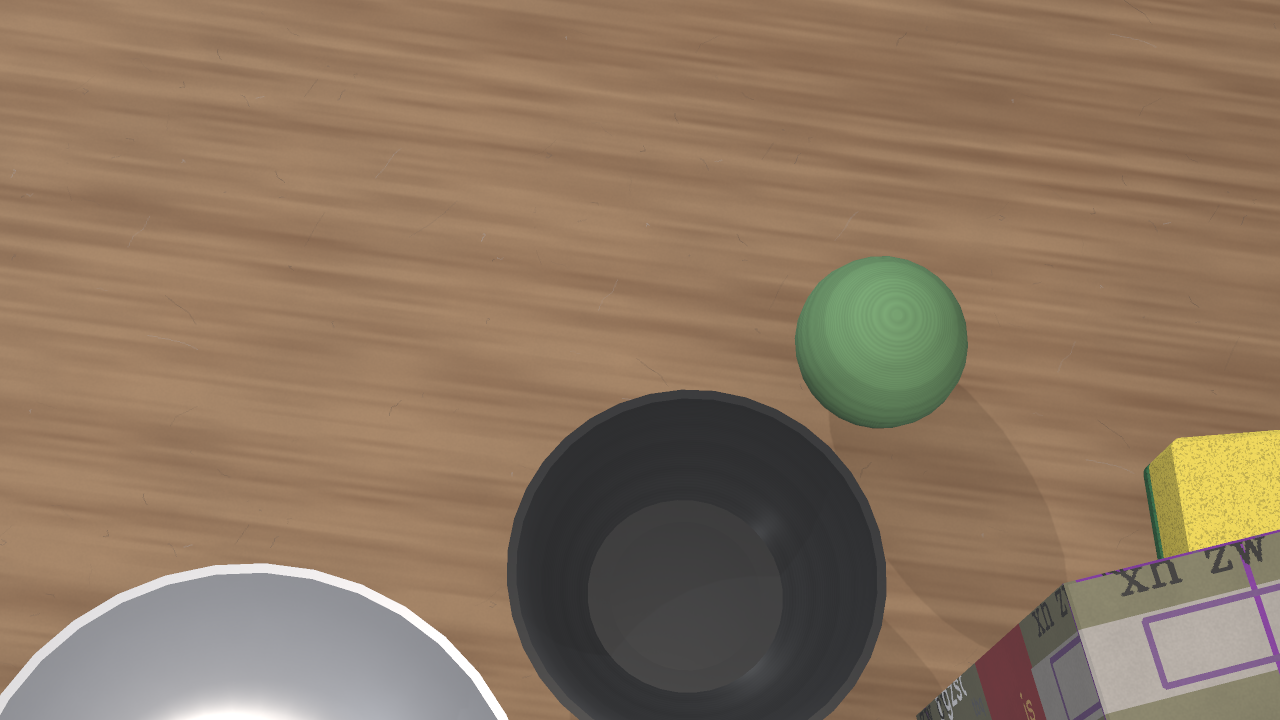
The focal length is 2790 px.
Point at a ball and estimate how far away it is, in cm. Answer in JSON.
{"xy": [881, 342], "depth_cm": 89.0}
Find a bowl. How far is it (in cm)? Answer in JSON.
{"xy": [696, 565], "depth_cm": 91.4}
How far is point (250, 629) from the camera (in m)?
0.88
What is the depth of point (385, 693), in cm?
87.8
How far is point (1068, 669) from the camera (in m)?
0.74
